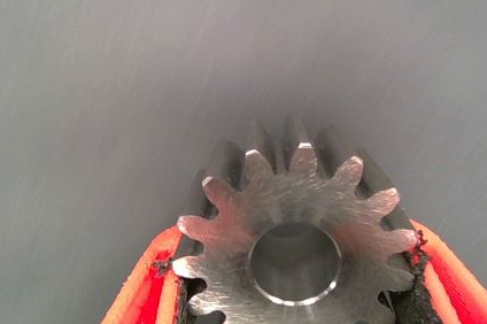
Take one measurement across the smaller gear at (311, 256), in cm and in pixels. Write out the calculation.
Actual size ≈ 3.4 cm
Endpoints: (208, 199), (381, 294)
Apparent size = √((381 - 208)² + (294 - 199)²) = 197 px
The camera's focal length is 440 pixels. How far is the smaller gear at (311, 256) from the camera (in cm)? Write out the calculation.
Distance from the camera = focal length · actual size / apparent size = 440 · 3.4 / 197 = 7.6 cm
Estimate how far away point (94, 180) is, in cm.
12.5
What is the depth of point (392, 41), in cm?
12.0
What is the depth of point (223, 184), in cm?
7.1
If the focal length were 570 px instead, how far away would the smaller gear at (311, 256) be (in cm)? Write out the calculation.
Distance from the camera = focal length · actual size / apparent size = 570 · 3.4 / 197 = 9.8 cm
